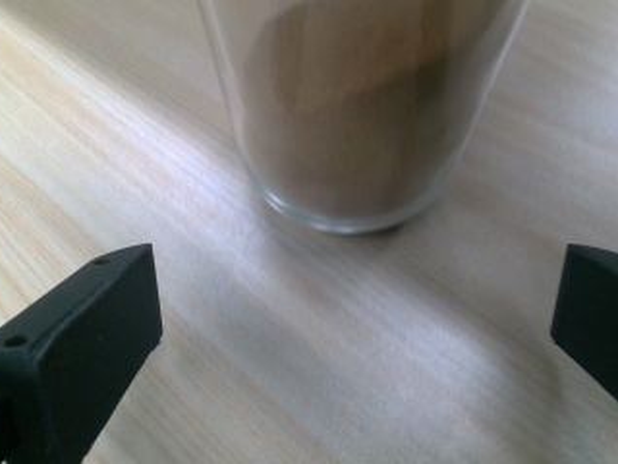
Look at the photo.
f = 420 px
Can you tell how far the point at <568, 221> is from the camera?
a: 0.315 m
b: 0.147 m
c: 0.673 m
d: 1.439 m
b

Note to self: check how much farther the point at <568, 105> is from the camera than the point at <537, 325>.
a: 0.044 m
b: 0.028 m
a

Of the point at <429, 250> and the point at <213, 97>, is the latter farther from the camera?
a: No
b: Yes
b

Tell me how far it is between the point at <568, 221> and the point at <429, 250>.
a: 0.247 m
b: 0.535 m
c: 0.053 m
d: 0.114 m
c

Give the depth of the point at <377, 385> relative to the camera.
a: 0.122 m
b: 0.069 m
a

How much is the distance from the point at <547, 428> to the point at <568, 105>?
a: 0.191 m
b: 0.130 m
b

what is distance of the point at <547, 428> to the camera
a: 0.064 m
b: 0.116 m
b

